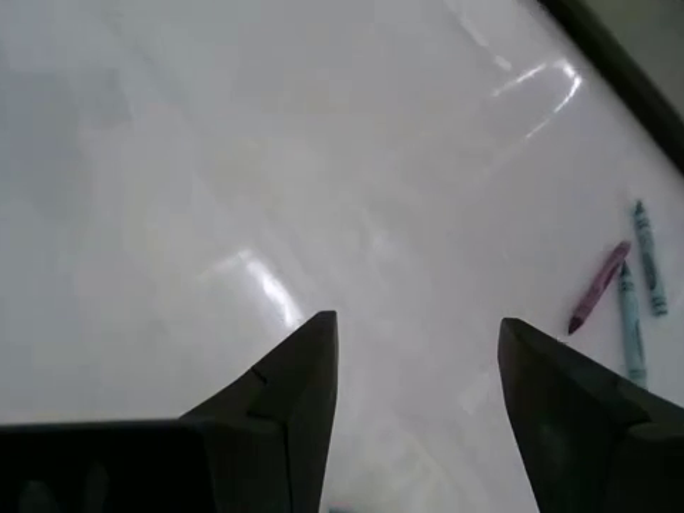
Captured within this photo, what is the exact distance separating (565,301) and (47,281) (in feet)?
1.000

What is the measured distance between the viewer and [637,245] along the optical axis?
0.341 m

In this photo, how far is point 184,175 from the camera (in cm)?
26.9

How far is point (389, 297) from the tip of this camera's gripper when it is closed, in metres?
0.168

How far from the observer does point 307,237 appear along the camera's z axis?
27.5 cm

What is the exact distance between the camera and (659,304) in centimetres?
32.4

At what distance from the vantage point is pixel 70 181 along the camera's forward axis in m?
0.252

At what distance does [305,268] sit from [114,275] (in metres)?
0.097

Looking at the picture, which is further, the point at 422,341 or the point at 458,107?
the point at 458,107

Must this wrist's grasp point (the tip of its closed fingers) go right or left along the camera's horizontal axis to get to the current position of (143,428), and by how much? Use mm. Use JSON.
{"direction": "left", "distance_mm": 35}

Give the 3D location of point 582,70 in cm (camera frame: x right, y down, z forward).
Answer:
(21.1, -16.3, 38.9)

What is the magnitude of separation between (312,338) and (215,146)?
217 mm

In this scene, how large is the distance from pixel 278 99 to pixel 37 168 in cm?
13.8

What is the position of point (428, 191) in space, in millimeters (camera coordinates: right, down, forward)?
(58, -43, 308)

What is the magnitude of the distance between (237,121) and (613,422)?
10.67 inches

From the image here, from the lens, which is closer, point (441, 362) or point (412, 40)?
point (441, 362)

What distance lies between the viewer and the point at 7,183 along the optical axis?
9.59 inches

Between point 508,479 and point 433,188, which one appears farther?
point 433,188

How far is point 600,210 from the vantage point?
0.343m

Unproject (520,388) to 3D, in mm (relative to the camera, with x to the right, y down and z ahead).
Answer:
(35, 26, 88)

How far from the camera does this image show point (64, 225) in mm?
244

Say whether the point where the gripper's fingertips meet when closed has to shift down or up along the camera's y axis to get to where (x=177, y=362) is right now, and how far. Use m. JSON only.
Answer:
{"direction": "down", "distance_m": 0.033}

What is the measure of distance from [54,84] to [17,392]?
0.163 meters

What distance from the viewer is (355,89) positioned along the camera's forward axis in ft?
1.050

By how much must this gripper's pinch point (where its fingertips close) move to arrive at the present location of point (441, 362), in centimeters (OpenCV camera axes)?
(3.9, 4.4, 16.3)
